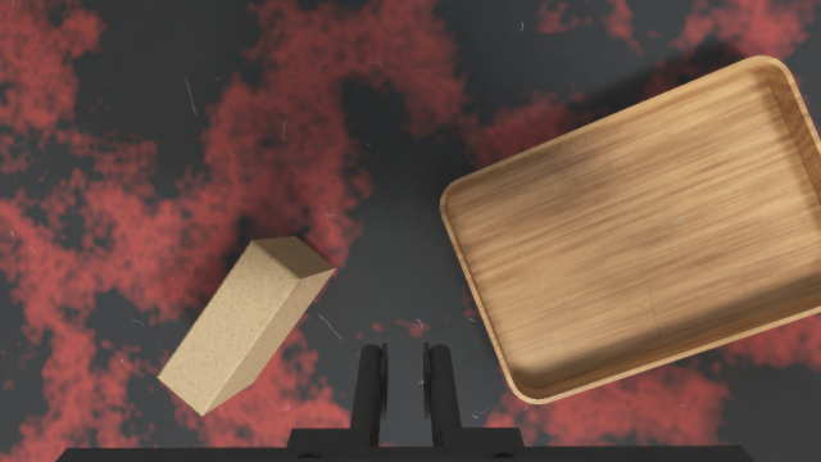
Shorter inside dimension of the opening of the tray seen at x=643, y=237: 82 millimetres
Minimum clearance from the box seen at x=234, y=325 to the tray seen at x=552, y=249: 48 millimetres
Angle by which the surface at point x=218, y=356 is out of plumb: 90 deg
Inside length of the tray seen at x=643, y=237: 119 millimetres
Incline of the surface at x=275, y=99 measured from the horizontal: 0 deg
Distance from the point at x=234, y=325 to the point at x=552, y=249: 116 millimetres
